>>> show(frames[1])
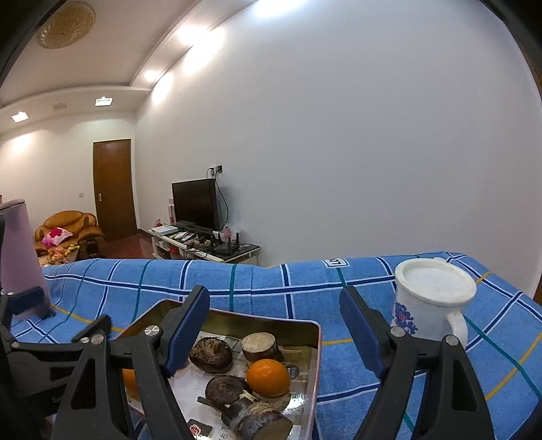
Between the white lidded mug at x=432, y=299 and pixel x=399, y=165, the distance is 1.02 metres.
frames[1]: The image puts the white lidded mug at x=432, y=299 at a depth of 0.13 metres.
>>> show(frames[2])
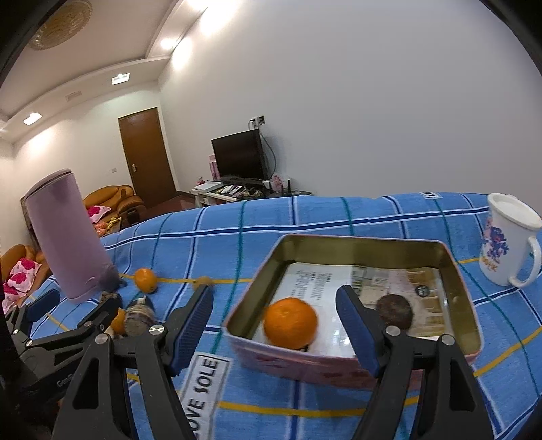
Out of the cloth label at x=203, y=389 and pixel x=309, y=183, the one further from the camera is pixel x=309, y=183.
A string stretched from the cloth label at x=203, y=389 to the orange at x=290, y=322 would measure 0.10 metres.
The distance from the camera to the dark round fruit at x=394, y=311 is 0.15 metres.
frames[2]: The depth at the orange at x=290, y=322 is 0.15 metres.
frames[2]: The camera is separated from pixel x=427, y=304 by 0.17 metres.
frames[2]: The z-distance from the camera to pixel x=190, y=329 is 0.08 metres.
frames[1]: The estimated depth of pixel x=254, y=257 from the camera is 1.62 metres.
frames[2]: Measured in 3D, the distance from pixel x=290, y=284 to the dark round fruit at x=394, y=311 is 0.13 metres.
